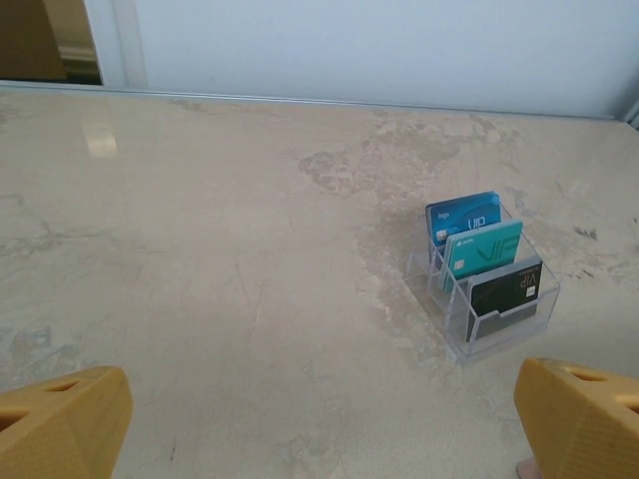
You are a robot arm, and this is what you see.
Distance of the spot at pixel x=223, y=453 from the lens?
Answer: 25.1 cm
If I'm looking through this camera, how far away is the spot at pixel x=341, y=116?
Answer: 56.8 cm
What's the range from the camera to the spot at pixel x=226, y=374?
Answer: 28.7 cm
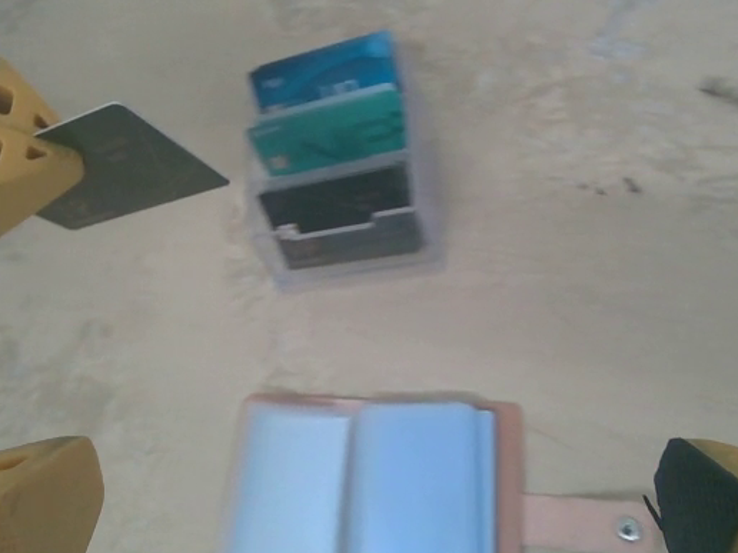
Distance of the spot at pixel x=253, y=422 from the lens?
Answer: 32.9 cm
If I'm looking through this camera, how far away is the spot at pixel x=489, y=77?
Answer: 36.2 cm
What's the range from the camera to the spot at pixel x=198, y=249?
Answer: 40.0 cm
